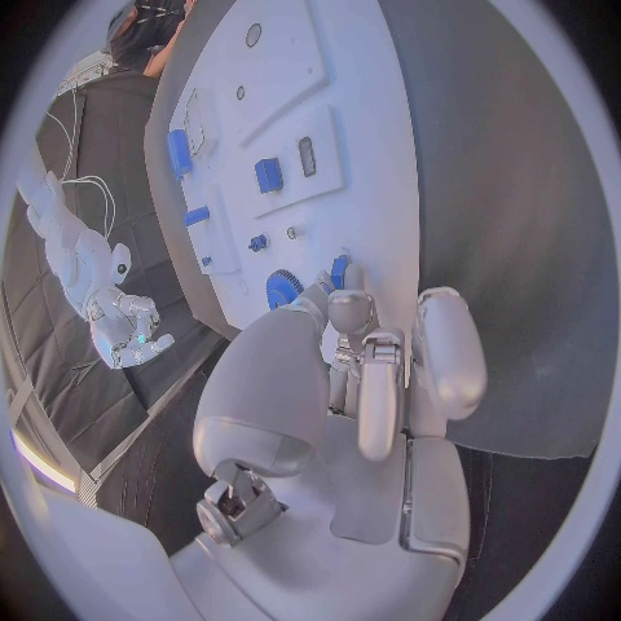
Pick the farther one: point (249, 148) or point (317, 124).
Point (249, 148).
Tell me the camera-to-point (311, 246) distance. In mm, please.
162 millimeters.
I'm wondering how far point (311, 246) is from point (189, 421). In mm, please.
1053 millimeters.
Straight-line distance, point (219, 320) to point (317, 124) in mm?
458 millimeters.
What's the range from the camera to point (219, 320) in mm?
450 millimeters.
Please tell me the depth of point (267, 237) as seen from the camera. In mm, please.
190 millimeters.
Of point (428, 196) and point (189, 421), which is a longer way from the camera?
Point (189, 421).
